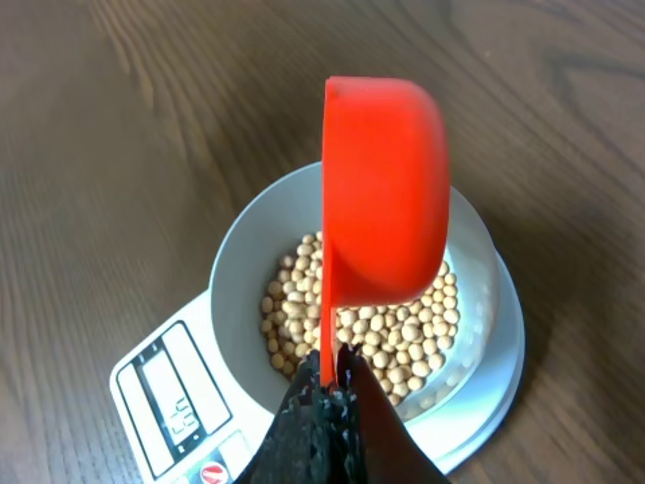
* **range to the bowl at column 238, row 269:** 8.1 inches
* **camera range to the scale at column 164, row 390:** 9.7 inches
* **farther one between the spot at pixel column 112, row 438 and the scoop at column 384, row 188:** The spot at pixel column 112, row 438
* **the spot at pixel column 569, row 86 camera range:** 11.5 inches
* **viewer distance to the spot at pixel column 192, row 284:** 11.6 inches
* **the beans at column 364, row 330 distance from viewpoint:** 8.0 inches
